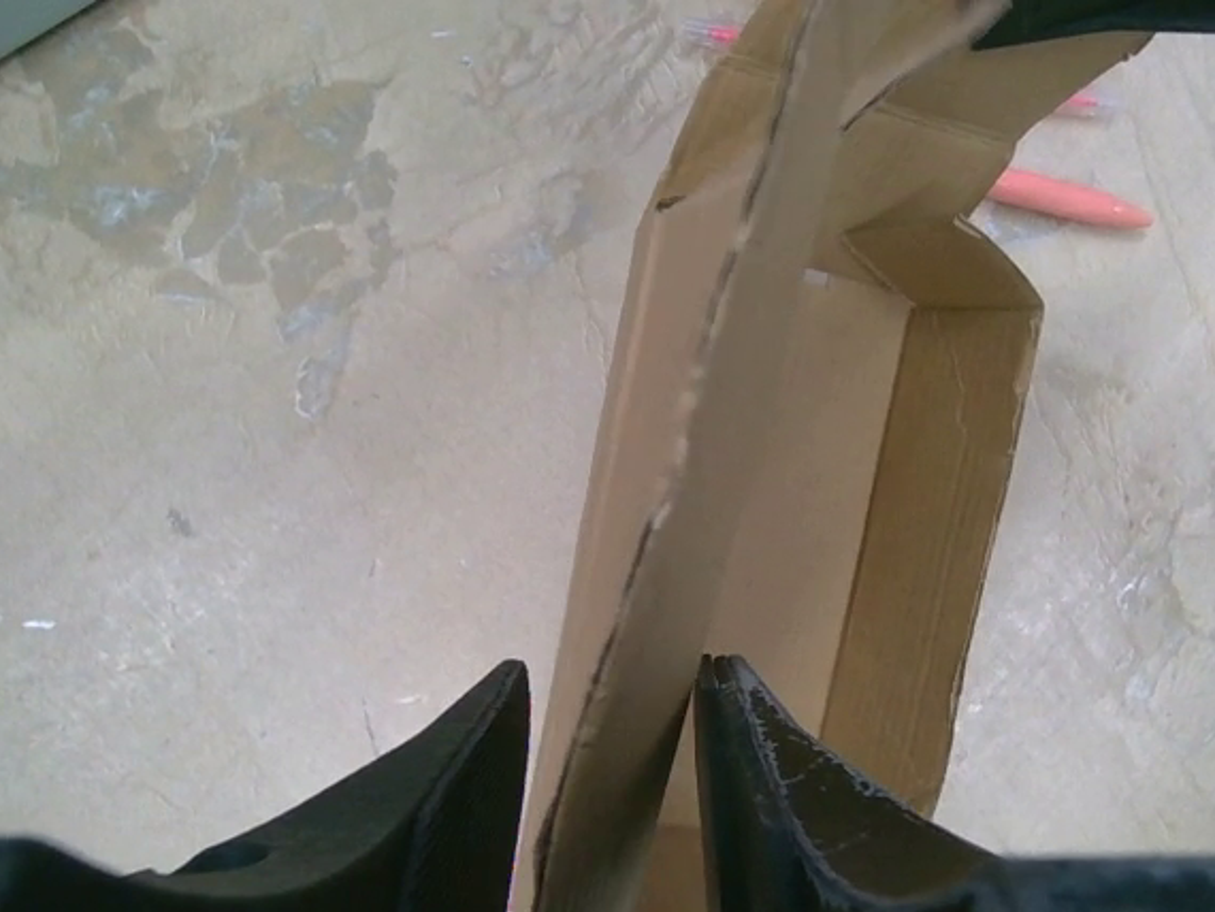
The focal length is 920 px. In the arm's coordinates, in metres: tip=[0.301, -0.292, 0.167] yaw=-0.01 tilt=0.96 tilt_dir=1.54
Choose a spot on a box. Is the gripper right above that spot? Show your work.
Box: pixel (828, 331)
Where the gripper would land: (625, 669)
Gap right in the image ≈ 0.060 m
Gap up in the image ≈ 0.098 m
Image right, in the arm's axes = (cos(yaw), sin(yaw)) = (cos(-0.01), sin(-0.01)) = (1.000, -0.010)
Image up, in the arm's axes = (-sin(yaw), cos(yaw)) = (0.010, 1.000)
Move = gap right × image right + gap up × image up = 0.060 × (1.000, -0.010) + 0.098 × (0.010, 1.000) = (0.061, 0.097) m
Target = tip + move = (0.301, -0.292) + (0.061, 0.097) = (0.362, -0.195) m
Distance to move = √(0.061² + 0.097²) = 0.115 m
Lined up (within 0.02 m)? 0.115 ≥ 0.02, so no
